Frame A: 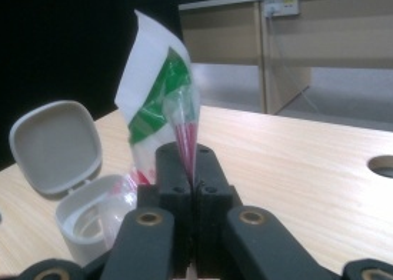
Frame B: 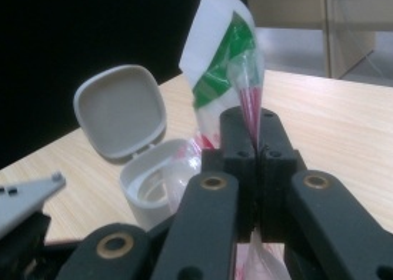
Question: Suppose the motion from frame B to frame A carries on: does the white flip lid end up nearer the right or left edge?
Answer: left

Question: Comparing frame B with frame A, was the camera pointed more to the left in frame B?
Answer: yes

